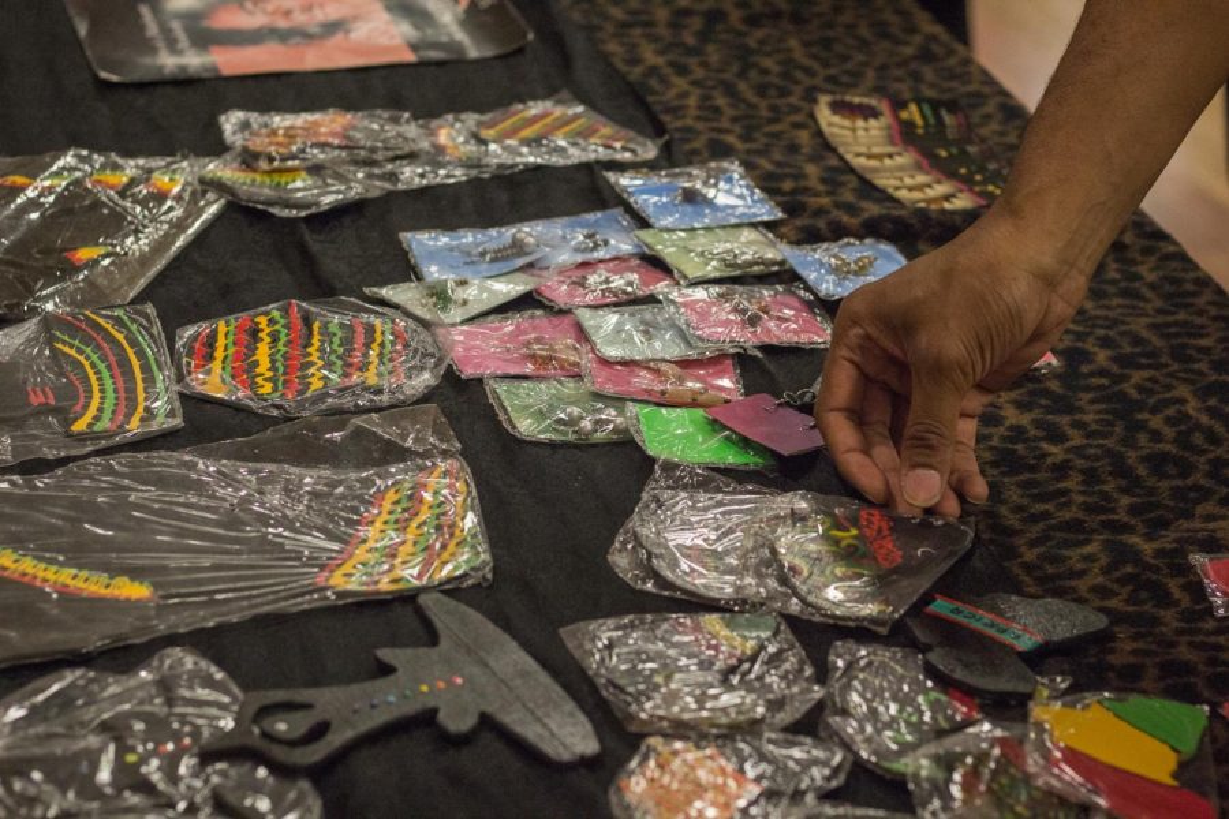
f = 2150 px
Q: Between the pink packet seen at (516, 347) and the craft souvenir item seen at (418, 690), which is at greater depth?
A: pink packet
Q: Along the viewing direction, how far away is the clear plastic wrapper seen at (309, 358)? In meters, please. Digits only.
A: 1.097
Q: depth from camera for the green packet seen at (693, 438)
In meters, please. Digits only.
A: 1.067
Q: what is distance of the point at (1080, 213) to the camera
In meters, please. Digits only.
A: 1.020
